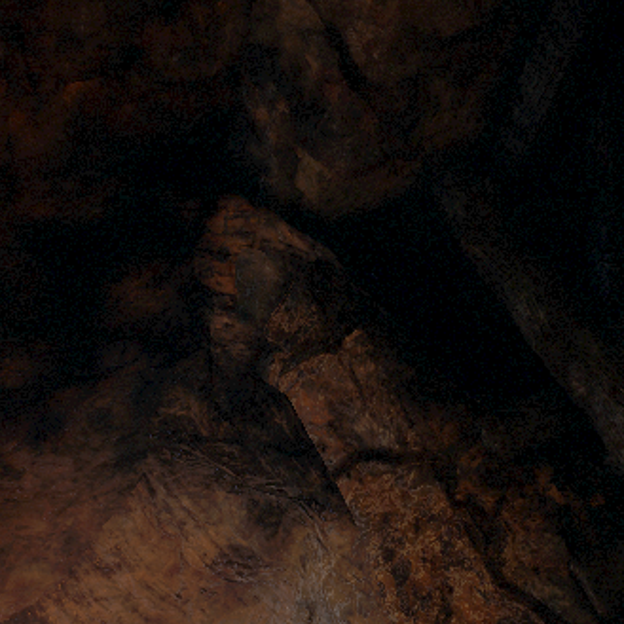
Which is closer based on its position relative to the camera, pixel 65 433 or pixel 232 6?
pixel 232 6

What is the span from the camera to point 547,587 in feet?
8.05

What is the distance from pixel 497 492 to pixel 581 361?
0.73 m

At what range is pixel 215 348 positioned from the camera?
474 centimetres

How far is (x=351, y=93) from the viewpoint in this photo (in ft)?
9.65

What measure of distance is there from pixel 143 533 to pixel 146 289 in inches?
129

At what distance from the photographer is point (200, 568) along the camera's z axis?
6546mm

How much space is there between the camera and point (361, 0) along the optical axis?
2712 mm

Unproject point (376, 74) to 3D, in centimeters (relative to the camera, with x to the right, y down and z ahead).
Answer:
(32, -113, 287)

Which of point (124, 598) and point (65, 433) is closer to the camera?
point (65, 433)

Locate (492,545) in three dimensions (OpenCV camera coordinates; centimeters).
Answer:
(82, 105, 264)

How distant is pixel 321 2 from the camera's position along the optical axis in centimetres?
282

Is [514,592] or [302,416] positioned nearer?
[514,592]

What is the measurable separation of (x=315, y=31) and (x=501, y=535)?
2489mm

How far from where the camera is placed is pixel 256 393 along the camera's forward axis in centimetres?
481

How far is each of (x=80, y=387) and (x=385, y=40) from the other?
334 cm

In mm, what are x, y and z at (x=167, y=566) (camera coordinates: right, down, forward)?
(-1414, 2616, 6633)

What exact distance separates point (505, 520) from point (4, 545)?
5121 millimetres

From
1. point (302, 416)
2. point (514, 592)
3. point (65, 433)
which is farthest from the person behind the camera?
point (65, 433)

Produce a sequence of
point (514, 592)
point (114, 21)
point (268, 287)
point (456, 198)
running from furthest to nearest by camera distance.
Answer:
point (268, 287) → point (456, 198) → point (114, 21) → point (514, 592)

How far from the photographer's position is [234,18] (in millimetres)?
3010

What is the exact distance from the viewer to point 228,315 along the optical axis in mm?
4499

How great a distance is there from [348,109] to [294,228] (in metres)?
0.85
